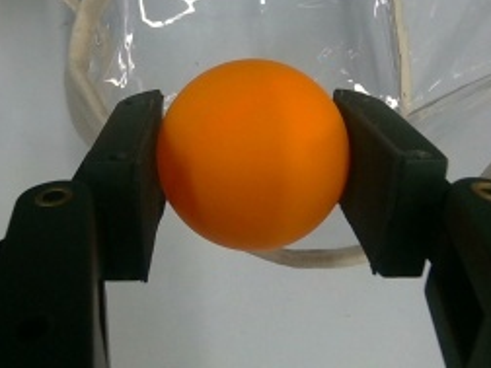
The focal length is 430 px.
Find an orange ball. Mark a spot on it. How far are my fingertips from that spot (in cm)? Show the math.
Where the fingertips would meet: pixel (251, 158), depth ≈ 11.2 cm
Orange ball: pixel (254, 150), depth ≈ 8.7 cm
Forward = object depth − fingertip depth = 8.7 − 11.2 = -2.5 cm
Right of the fingertips ≈ -0.1 cm
Down from the fingertips ≈ -0.3 cm
Distance = √(forward² + right² + down²) = √((-2.5)² + (-0.1)² + (-0.3)²) = 2.5 cm
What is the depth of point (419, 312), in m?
0.32
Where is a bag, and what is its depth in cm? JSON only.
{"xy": [423, 0], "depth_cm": 34.0}
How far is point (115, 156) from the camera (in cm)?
7.8
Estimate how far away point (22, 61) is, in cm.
34.0
